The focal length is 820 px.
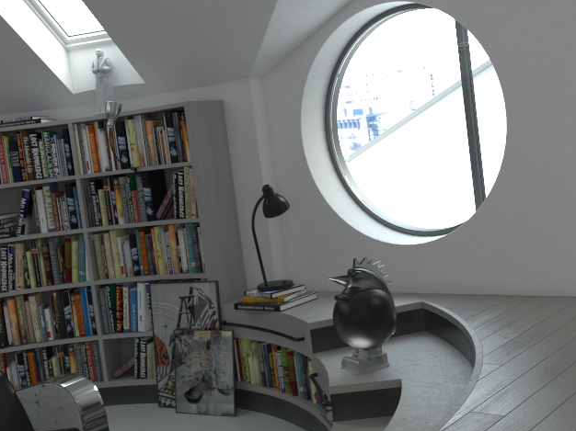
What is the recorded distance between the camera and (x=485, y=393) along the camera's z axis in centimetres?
296

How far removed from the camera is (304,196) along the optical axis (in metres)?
5.45

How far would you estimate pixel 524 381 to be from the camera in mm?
3033

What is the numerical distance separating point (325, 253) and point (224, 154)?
98cm

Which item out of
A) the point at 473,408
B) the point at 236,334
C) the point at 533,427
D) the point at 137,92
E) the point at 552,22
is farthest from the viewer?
the point at 137,92

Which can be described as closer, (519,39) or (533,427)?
(533,427)

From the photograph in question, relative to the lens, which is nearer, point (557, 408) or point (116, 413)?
point (557, 408)

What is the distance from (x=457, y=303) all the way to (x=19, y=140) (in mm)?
3280

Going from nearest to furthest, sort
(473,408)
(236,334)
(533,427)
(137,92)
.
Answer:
(533,427)
(473,408)
(236,334)
(137,92)

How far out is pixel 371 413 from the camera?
3890 mm

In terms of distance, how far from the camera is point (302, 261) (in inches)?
218

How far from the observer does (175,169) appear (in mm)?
5885

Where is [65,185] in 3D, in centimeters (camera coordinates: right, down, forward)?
(-157, -22, 585)

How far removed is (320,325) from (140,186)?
186 centimetres

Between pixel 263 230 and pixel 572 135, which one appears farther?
pixel 263 230

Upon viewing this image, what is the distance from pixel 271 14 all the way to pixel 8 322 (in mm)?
2948

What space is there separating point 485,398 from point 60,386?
2180 millimetres

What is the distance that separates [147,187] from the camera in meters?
5.68

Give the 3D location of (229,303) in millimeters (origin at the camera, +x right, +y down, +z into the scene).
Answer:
(-385, 584, 5439)

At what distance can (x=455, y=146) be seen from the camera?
80.5 feet

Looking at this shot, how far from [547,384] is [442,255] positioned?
1.89 meters

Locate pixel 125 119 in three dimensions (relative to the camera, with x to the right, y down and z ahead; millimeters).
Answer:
(-1122, -670, 5684)

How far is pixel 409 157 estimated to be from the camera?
25.0 meters
